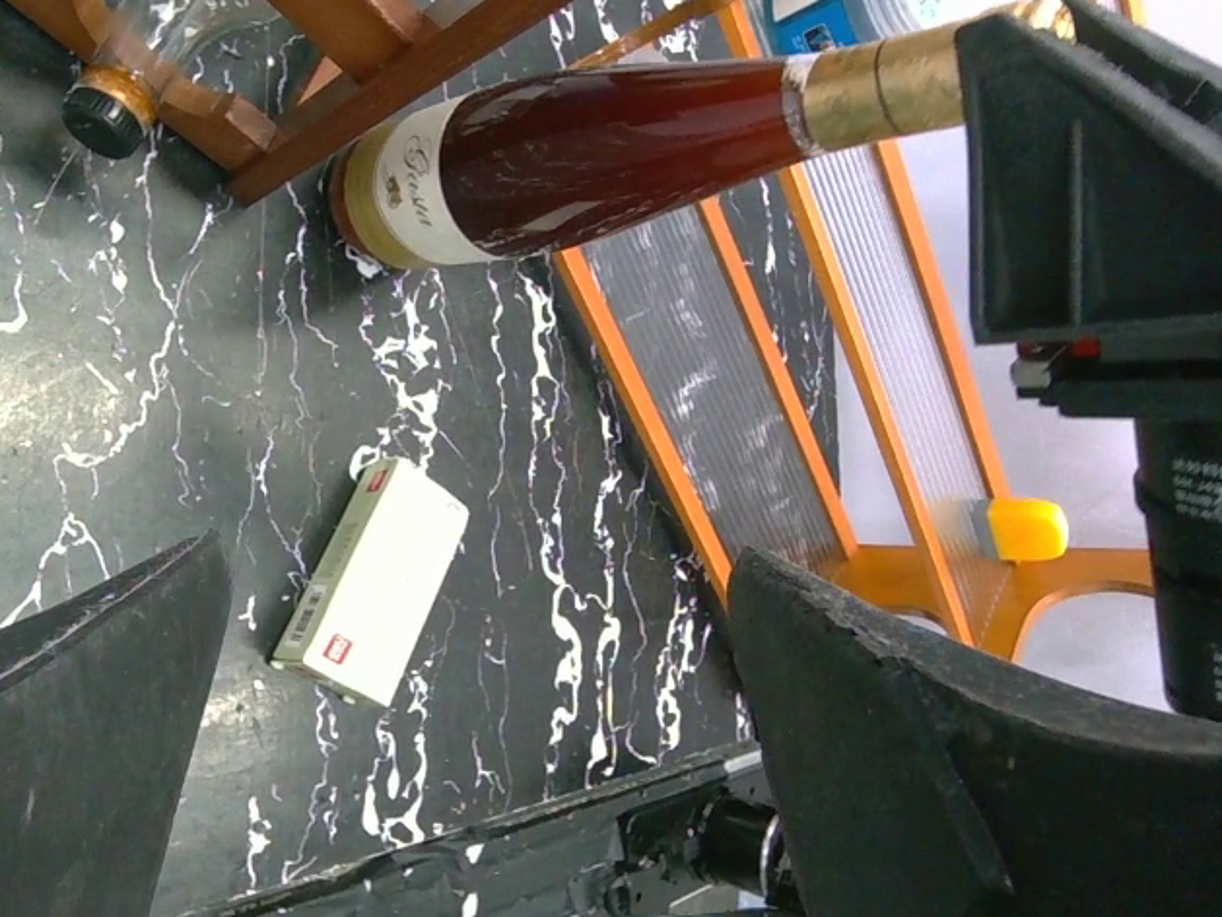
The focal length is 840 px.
[INFO] the small white box at pixel [348, 640] longest visible dimension: 114 millimeters.
[INFO] est. distance the small white box at pixel [348, 640] to the wine bottle at pixel [527, 168]: 227 millimeters.
[INFO] the small white box at pixel [348, 640] width (real): 60 millimeters.
